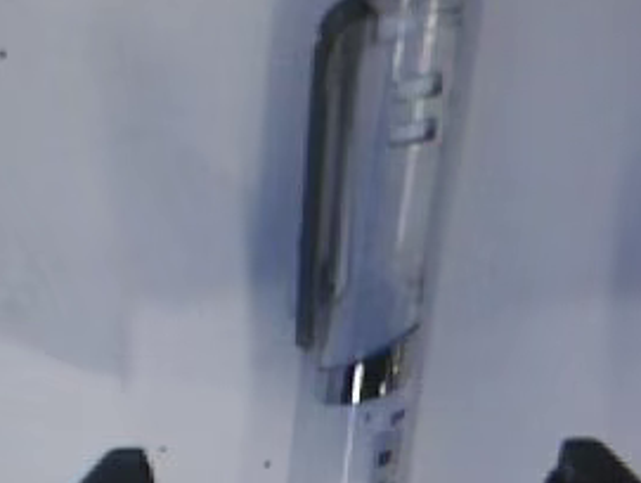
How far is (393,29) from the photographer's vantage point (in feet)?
0.421

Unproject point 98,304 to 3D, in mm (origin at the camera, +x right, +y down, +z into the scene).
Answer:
(-28, 8, 148)

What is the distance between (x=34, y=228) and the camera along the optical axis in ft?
0.475

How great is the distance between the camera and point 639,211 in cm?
13.5

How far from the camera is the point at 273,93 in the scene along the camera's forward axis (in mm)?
134

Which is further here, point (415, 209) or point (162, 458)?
point (162, 458)

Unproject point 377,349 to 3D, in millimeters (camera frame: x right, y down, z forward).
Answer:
(7, 13, 135)

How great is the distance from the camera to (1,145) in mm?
141

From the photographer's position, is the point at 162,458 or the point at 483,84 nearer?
the point at 483,84

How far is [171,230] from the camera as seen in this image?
0.468 feet

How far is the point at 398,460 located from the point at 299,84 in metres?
0.052

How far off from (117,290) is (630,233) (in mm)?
63

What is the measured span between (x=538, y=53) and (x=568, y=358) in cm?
3.9

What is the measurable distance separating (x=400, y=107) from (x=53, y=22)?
0.136 feet

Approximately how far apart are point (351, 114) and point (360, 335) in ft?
0.084

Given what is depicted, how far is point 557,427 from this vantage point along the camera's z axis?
0.147 m

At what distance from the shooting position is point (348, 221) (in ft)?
0.432

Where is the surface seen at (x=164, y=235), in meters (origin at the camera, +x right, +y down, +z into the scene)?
(-0.019, -0.001, 0.143)

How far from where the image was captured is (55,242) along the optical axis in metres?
0.145
